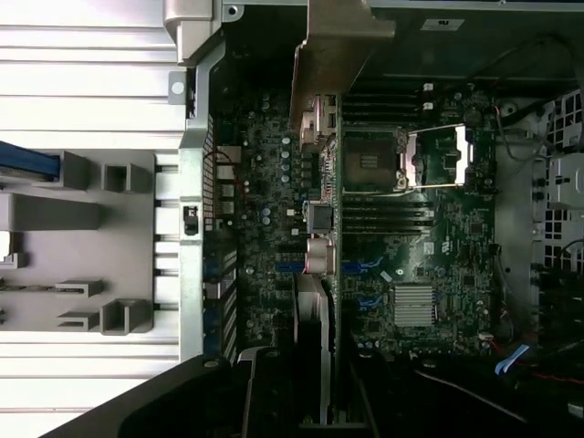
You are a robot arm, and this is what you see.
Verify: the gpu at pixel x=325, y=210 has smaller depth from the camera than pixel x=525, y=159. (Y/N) Y
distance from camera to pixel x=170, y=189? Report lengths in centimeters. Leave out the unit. 41.2
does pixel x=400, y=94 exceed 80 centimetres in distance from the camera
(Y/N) N
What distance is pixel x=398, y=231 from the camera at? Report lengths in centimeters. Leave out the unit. 39.5
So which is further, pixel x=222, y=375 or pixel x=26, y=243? pixel x=26, y=243
